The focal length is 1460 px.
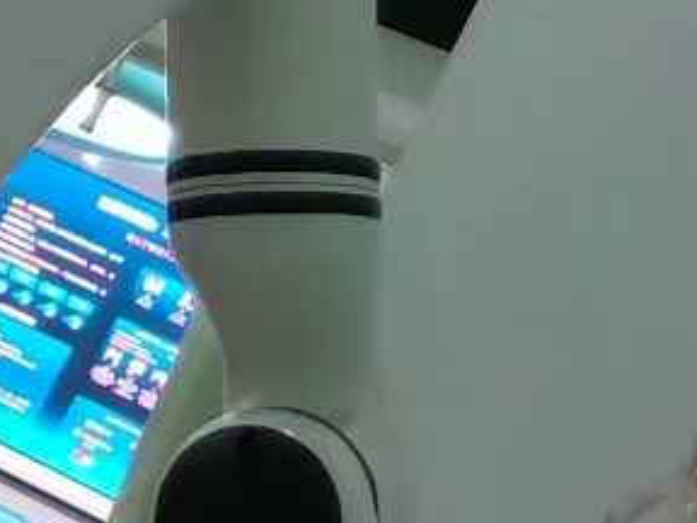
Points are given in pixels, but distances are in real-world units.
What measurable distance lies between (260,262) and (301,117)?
1.74 inches

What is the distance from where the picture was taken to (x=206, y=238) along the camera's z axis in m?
0.43

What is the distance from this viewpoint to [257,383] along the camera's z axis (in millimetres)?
445

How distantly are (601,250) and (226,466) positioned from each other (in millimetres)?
398

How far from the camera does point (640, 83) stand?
793mm

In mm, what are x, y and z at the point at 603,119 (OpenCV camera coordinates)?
(139, -77, 792)

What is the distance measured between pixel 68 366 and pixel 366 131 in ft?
12.72

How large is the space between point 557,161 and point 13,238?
3716mm

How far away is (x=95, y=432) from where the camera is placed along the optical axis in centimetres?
417.2

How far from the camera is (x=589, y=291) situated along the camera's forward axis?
0.77 metres

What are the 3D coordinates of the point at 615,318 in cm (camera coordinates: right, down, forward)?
(14.0, 3.0, 76.3)

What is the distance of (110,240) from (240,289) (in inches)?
154.07

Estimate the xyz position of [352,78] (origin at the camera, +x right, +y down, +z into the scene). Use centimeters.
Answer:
(0.1, -5.4, 43.3)

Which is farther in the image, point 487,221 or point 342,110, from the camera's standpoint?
point 487,221

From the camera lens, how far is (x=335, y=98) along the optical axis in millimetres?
428

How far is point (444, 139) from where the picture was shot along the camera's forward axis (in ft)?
2.65

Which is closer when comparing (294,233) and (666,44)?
(294,233)

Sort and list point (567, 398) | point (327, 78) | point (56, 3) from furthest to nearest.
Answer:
1. point (567, 398)
2. point (327, 78)
3. point (56, 3)

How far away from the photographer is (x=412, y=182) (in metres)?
0.80

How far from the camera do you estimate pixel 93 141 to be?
438.6cm

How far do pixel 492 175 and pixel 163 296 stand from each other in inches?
137.24

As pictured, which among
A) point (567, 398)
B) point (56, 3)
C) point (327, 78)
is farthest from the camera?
point (567, 398)
